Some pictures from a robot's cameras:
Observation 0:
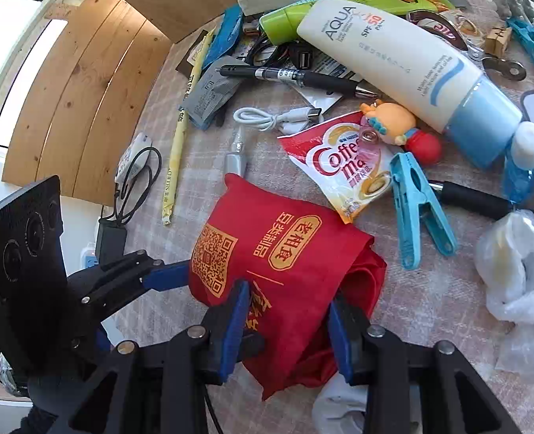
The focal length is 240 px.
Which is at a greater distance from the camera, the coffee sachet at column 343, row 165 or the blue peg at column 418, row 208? The coffee sachet
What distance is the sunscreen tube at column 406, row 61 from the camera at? 8.4 cm
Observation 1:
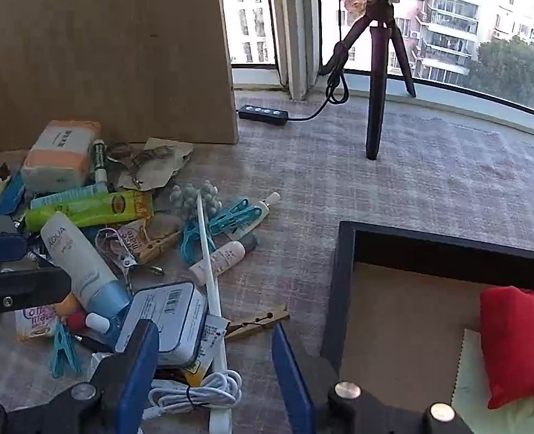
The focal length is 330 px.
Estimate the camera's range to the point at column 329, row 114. 44.3 cm
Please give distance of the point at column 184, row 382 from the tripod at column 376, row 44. 37.4 cm
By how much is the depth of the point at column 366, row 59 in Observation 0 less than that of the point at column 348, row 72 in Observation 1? 37.1 cm
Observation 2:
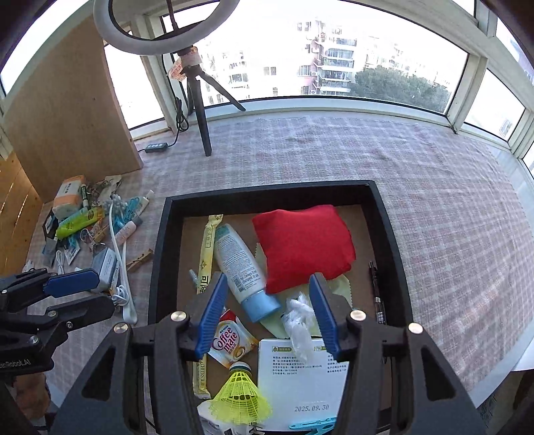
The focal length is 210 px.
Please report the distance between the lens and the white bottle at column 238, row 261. 24.7 cm
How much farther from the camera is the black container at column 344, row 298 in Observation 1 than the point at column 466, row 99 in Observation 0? 16.5 cm
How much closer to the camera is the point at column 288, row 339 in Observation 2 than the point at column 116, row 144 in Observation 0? 17.8 cm
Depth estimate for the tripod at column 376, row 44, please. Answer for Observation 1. 31.6 cm
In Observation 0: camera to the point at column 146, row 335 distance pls 25.4 cm
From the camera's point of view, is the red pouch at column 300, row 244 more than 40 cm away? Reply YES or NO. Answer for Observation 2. NO
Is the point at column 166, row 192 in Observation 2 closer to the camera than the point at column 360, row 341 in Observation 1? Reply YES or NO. NO
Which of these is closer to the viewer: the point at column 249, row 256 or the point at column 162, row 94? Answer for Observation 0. The point at column 249, row 256
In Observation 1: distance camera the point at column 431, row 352 24.5 cm
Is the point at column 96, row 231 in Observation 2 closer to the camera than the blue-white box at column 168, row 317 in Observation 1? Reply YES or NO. NO
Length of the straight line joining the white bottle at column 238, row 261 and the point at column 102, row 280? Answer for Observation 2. 21.6 cm
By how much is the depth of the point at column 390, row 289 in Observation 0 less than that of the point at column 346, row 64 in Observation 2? 25.3 cm
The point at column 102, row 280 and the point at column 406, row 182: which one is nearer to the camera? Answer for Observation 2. The point at column 102, row 280
